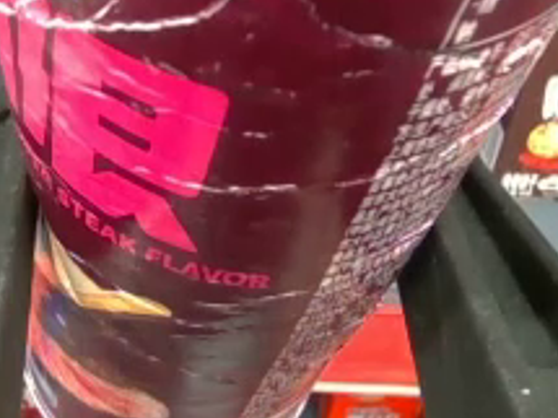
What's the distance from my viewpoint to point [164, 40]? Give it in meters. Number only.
0.060

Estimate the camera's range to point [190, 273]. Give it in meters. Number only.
0.086

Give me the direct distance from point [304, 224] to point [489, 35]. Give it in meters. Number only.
0.025

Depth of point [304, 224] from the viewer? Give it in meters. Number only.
0.079

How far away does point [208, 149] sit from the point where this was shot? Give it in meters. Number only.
0.069

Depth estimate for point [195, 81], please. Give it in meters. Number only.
0.063

